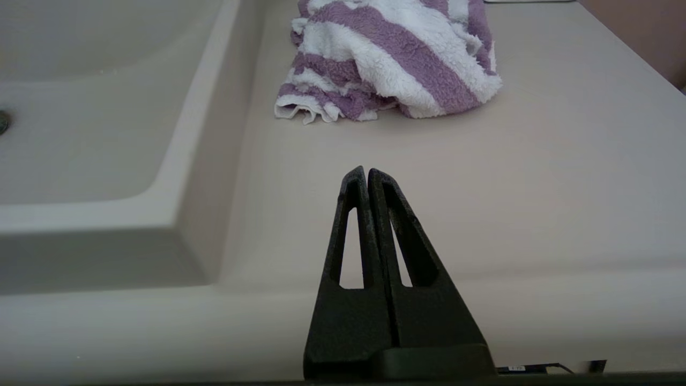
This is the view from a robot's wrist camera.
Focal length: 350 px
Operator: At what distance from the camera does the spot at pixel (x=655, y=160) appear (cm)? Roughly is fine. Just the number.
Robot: 25
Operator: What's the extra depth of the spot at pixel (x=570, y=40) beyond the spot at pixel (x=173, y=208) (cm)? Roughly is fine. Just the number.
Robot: 20
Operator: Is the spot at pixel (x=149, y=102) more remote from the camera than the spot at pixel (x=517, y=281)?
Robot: Yes
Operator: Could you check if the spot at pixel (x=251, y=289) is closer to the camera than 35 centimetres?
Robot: Yes
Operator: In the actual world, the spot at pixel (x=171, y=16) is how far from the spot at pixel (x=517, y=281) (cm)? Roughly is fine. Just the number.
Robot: 39
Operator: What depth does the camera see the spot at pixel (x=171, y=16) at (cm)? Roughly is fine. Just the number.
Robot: 35
